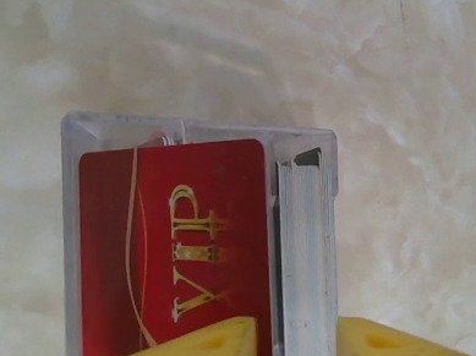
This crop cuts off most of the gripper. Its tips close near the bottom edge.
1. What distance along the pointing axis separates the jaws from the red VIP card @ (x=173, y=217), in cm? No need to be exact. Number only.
2
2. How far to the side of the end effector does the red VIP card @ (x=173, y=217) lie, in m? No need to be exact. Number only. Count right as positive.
-0.03
